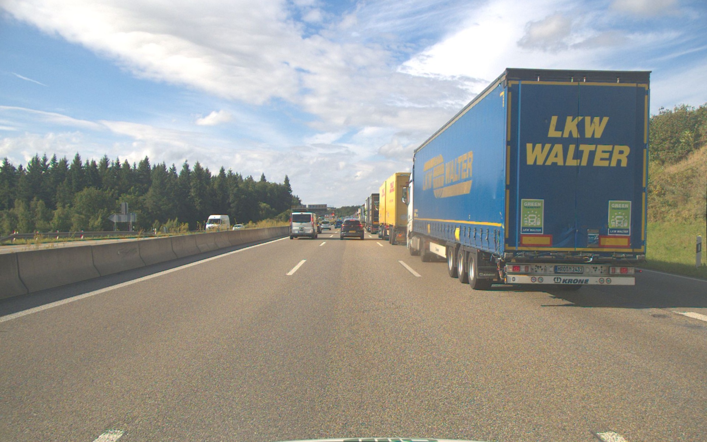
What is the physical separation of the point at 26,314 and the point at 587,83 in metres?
10.2

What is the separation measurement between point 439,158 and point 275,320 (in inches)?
403

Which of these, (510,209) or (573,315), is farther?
(510,209)

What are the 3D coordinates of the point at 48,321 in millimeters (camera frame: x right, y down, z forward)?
(-4765, 1518, 9126)

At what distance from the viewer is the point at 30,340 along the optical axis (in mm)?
7590

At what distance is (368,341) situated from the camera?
7546mm

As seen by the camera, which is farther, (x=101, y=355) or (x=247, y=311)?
(x=247, y=311)

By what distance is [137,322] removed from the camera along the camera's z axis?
8928 millimetres

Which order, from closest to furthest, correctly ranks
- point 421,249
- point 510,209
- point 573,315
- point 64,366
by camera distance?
point 64,366 → point 573,315 → point 510,209 → point 421,249

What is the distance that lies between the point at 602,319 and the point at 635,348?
7.49 ft

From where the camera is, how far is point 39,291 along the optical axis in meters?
12.4

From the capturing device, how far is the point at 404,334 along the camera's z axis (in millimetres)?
7949

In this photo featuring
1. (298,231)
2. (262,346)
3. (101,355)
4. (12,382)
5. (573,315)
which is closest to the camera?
(12,382)

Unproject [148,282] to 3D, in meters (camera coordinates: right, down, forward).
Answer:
(-5.23, 1.53, 14.72)

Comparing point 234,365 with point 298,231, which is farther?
point 298,231

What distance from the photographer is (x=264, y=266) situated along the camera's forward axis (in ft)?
63.2

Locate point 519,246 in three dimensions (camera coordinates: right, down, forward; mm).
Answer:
(2795, 486, 10394)

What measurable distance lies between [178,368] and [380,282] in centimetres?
885

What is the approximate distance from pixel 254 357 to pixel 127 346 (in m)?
1.84

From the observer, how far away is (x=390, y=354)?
6739mm

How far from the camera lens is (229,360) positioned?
21.2ft

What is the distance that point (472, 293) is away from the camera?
1237 cm

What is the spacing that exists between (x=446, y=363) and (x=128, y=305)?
269 inches
